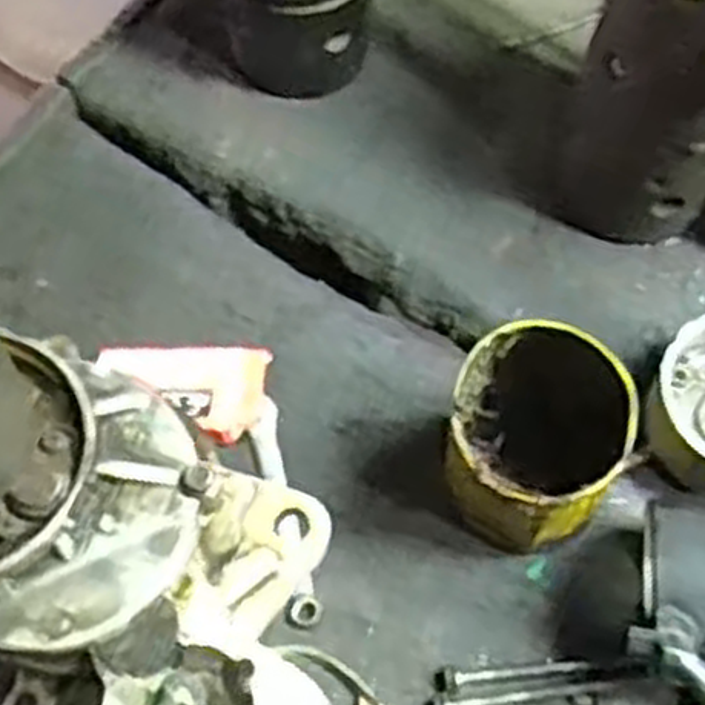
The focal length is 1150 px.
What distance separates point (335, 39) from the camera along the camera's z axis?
0.586m

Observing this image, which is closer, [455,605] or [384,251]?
[455,605]

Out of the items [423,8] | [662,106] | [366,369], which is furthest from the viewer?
[423,8]

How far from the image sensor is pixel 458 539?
21.72 inches

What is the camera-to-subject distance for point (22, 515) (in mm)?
352

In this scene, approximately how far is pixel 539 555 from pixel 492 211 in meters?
0.181

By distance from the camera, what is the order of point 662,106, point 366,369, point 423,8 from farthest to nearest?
point 423,8, point 366,369, point 662,106

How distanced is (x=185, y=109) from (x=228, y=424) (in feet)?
0.597

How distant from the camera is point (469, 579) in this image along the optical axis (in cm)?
54.6

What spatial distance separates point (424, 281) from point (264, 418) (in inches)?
4.34

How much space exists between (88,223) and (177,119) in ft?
0.243

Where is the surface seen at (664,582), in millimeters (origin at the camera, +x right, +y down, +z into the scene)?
(125, 93, 462)

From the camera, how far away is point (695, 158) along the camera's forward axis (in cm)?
51.7

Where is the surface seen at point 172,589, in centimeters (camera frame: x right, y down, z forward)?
(-5.5, 7.2, 36.5)

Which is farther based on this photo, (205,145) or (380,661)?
(205,145)

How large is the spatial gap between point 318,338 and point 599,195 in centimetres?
16.0

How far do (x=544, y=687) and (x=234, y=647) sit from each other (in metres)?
0.211

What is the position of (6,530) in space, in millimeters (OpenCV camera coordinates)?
(-101, 52, 351)

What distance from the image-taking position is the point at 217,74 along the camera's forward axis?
0.629 metres

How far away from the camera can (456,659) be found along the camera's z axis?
20.81 inches

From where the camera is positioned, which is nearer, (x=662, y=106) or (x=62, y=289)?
(x=662, y=106)

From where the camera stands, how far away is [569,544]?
54.3 cm

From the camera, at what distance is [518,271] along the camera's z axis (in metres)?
0.586
